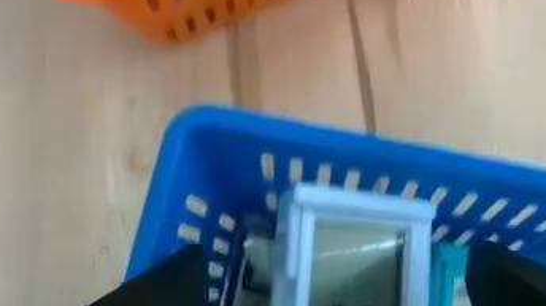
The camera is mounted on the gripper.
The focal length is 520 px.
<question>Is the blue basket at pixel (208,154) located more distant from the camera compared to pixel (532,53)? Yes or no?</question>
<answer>No</answer>
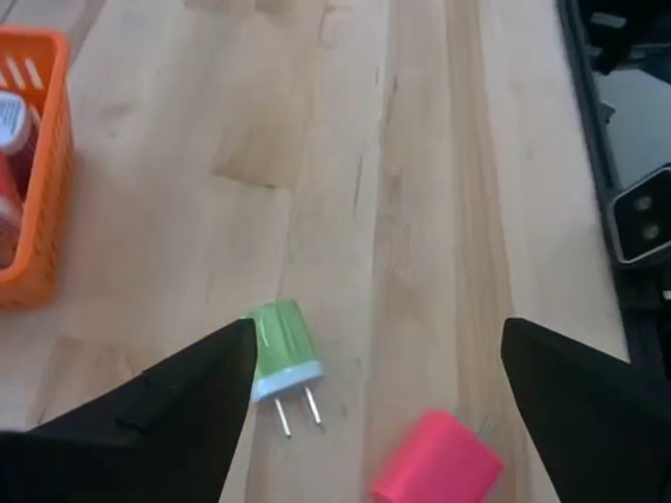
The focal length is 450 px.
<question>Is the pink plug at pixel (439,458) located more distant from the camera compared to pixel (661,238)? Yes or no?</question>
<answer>No</answer>
